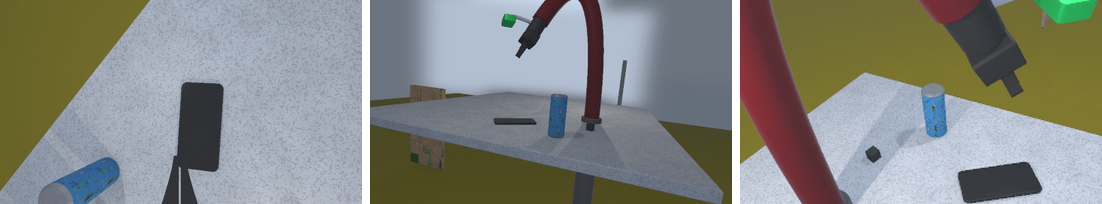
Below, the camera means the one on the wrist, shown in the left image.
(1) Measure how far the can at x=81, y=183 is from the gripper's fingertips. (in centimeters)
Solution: 23.4
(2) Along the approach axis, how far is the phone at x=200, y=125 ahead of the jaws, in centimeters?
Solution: 20.2
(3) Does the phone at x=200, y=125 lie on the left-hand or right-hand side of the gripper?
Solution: right
